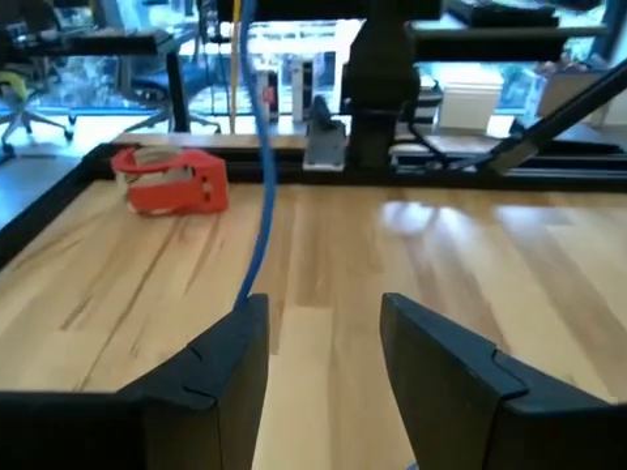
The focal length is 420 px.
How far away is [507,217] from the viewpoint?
487 mm

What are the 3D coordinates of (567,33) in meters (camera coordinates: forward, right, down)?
(0.823, 0.467, -0.373)

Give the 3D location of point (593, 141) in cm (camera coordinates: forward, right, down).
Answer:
(60.5, 37.8, -12.7)

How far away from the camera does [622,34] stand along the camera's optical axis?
2.899 metres

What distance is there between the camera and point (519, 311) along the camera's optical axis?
14.12 inches

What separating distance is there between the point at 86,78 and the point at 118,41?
1.771 m

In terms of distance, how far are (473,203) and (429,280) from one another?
0.547 ft

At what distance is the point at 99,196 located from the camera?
0.514m

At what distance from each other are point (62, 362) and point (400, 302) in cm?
29.8

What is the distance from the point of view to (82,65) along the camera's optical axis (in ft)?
9.885

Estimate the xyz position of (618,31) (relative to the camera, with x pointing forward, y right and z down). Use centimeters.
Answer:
(294.0, 198.3, -132.8)

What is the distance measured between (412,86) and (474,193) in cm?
15.5

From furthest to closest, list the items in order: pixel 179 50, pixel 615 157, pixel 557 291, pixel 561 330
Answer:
pixel 179 50
pixel 615 157
pixel 557 291
pixel 561 330

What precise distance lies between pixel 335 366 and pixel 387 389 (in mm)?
39

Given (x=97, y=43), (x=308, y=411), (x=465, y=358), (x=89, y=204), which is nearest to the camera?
(x=465, y=358)

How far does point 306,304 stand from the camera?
0.356 meters

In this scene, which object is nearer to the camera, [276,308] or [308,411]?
[308,411]

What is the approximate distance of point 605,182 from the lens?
53.5cm

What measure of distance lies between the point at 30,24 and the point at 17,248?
190.4 cm

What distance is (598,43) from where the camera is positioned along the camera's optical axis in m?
3.126

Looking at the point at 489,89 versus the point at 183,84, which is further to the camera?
the point at 489,89

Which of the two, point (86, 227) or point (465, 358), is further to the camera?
point (86, 227)

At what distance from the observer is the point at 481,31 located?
2.726ft
